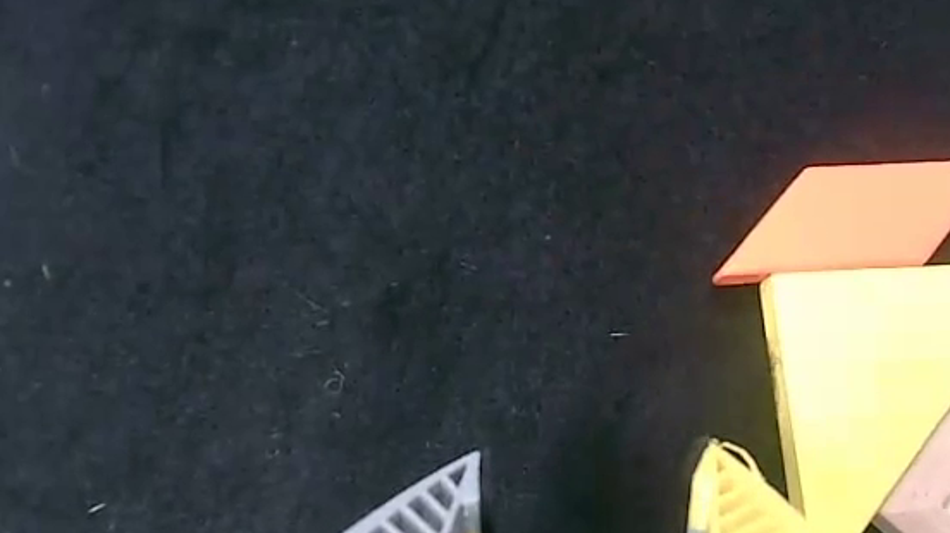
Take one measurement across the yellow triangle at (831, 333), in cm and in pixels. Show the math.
Real span ≈ 4.9 cm
Edges: (762, 285), (944, 412)
Span in pixels = sqrt((944 - 762)^2 + (412 - 285)^2) = 222 px
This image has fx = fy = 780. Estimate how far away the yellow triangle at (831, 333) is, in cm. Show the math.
Depth = focal length * real span / span in pixels = 780 * 4.9 / 222 = 17.2 cm
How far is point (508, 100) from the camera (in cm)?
18.7
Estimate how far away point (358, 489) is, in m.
0.166
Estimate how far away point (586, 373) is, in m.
0.175
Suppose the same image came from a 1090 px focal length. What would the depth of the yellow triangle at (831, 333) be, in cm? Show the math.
Depth = focal length * real span / span in pixels = 1090 * 4.9 / 222 = 24.1 cm
